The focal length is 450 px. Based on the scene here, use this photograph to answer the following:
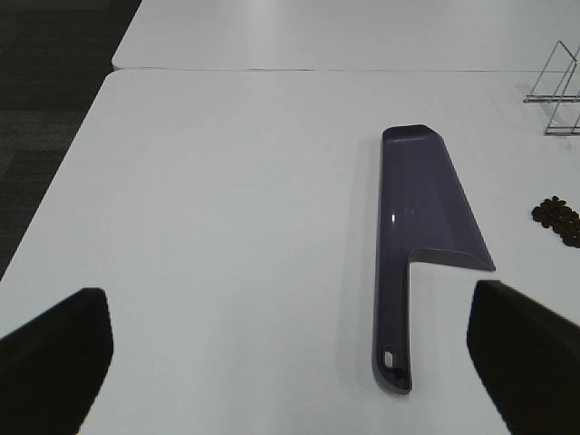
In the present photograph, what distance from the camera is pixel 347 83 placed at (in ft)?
2.321

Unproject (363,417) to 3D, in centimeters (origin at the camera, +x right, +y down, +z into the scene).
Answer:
(6.3, 18.5, 37.9)

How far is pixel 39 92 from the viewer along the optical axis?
74.87 inches

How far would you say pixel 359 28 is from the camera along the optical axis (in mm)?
819

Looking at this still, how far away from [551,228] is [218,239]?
38.5cm

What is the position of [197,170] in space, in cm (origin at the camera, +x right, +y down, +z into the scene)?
(-11.7, -3.5, 57.4)

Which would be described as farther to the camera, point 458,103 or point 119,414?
point 458,103

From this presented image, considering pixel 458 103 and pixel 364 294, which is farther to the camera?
pixel 458 103

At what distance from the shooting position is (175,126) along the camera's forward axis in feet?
2.070

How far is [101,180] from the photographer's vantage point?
55.9 cm

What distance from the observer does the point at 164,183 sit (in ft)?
1.830

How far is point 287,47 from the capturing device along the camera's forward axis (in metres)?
0.773

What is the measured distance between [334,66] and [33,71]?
70.17 inches

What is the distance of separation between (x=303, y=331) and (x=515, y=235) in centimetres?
27.4

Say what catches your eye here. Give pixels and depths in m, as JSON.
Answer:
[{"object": "beans", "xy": [561, 220], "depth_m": 0.525}, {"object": "dustpan", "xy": [426, 218], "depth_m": 0.517}]

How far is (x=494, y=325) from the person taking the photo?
109 mm

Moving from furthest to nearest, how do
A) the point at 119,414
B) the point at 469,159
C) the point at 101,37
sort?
the point at 101,37 > the point at 469,159 > the point at 119,414

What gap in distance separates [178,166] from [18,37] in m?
2.123
